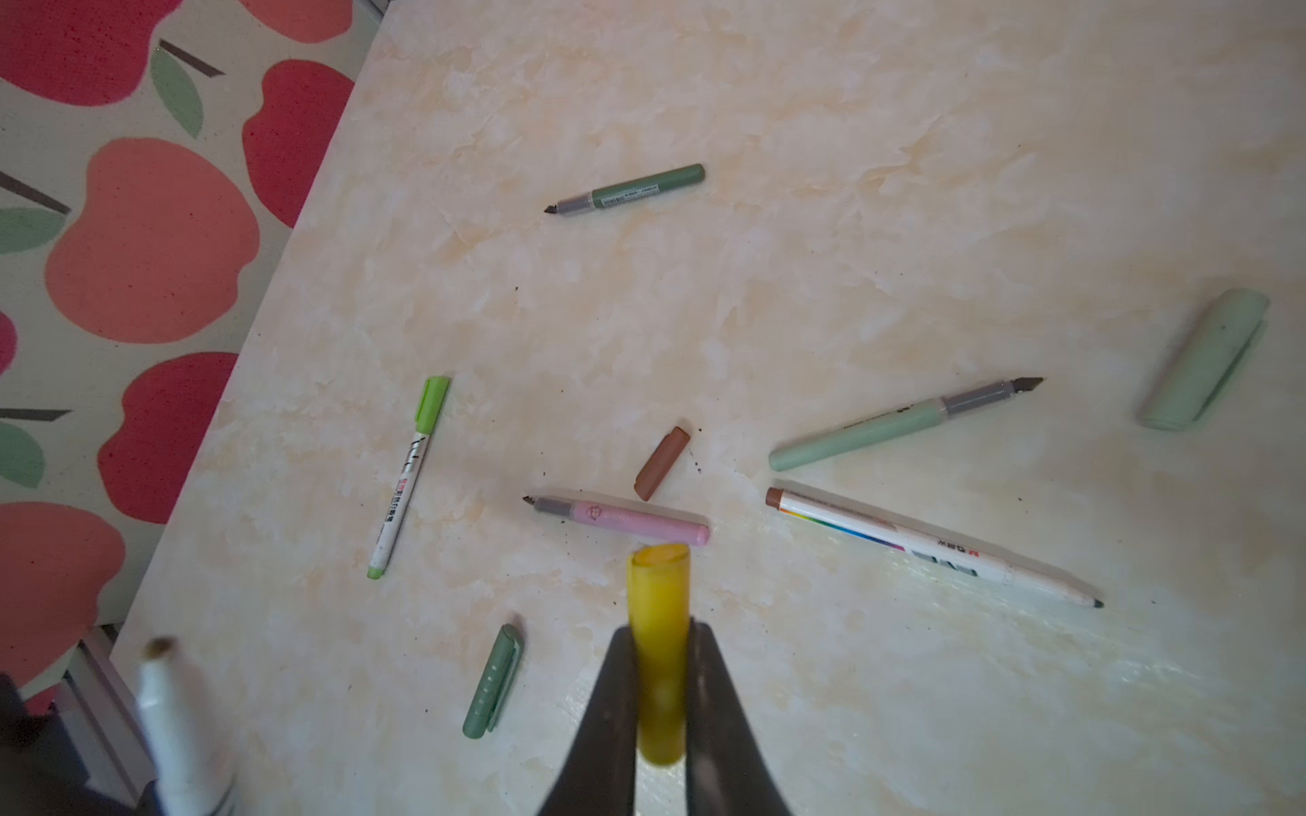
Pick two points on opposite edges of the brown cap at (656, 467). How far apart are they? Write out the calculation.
Physical span ≈ 4.2 cm
Edges: (638, 495), (682, 430)
Span in the image = √((682 - 638)² + (495 - 430)²) = 78 px
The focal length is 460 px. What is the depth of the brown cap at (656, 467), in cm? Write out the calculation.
Depth = focal length × physical span / span in the image = 460 × 4.2 / 78 = 24.8 cm
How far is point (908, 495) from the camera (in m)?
0.213
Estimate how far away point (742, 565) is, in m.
0.235
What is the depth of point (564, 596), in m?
0.269
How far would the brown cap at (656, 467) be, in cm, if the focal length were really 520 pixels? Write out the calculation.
Depth = focal length × physical span / span in the image = 520 × 4.2 / 78 = 28.0 cm
